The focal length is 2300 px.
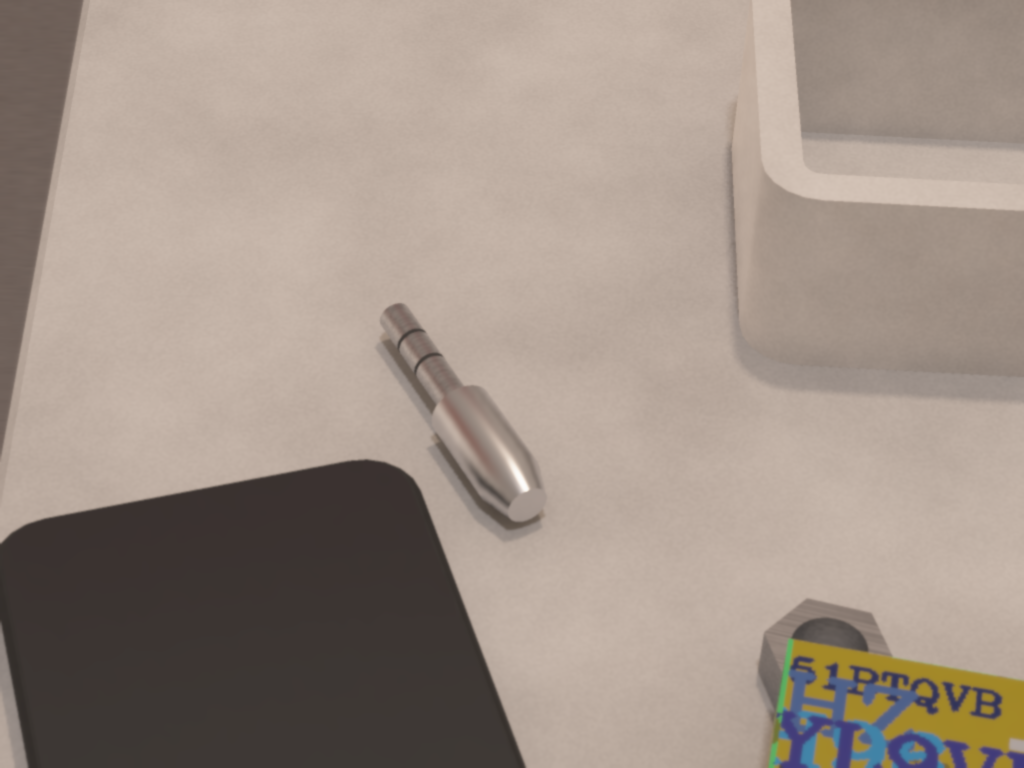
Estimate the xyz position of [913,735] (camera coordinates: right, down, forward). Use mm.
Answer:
(61, 53, 350)

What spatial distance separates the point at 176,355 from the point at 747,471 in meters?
0.112

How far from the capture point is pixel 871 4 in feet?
1.558

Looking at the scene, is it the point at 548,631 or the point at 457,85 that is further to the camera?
the point at 457,85

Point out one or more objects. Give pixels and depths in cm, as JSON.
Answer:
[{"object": "plug", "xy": [470, 424], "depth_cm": 41.6}]

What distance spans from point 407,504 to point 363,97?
132mm

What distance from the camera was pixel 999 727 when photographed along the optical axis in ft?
1.155

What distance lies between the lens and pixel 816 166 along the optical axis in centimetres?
48.9

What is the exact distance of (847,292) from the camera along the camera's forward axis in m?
0.435

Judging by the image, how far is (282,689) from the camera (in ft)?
1.230

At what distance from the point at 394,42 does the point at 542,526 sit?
153 millimetres

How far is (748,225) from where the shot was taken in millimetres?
448

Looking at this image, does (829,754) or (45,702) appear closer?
(829,754)

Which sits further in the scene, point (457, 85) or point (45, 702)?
point (457, 85)

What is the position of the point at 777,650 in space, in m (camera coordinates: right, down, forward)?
(0.044, 0.044, 0.382)

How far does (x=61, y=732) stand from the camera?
36.7 centimetres

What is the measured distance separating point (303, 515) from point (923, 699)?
114 millimetres

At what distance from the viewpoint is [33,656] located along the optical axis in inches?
14.88
